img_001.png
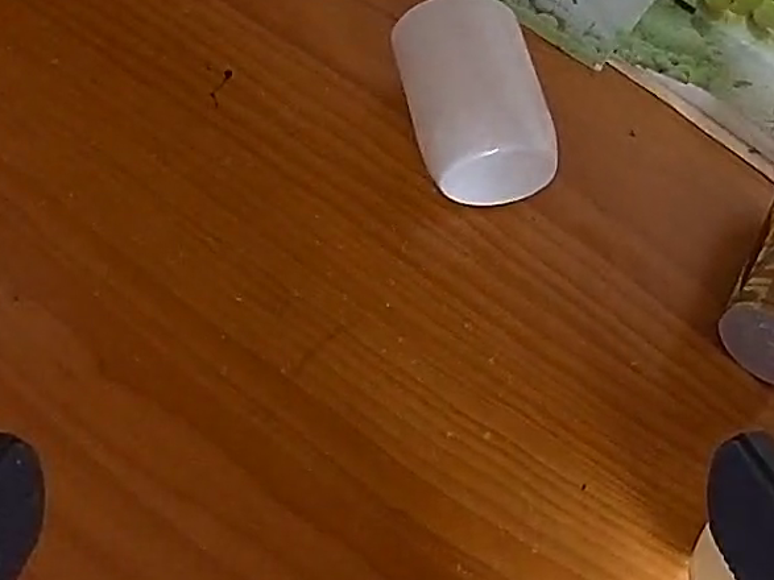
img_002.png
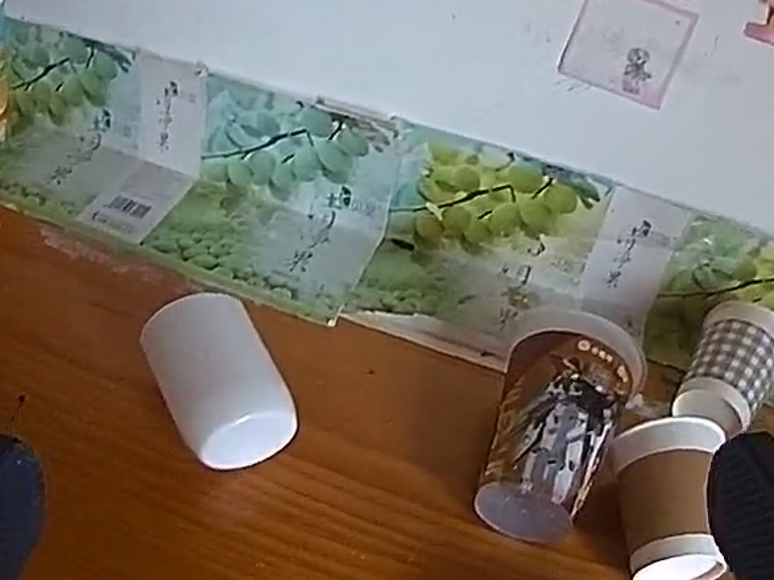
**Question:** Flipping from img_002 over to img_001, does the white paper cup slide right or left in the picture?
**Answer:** right

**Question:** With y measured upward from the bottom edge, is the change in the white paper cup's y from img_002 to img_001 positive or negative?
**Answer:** positive

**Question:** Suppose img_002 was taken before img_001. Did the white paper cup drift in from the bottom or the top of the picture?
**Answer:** the bottom

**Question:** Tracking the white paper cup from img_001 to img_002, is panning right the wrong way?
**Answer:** yes

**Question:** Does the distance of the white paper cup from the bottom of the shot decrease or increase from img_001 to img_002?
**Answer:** decrease

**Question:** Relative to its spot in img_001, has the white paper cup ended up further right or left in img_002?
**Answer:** left

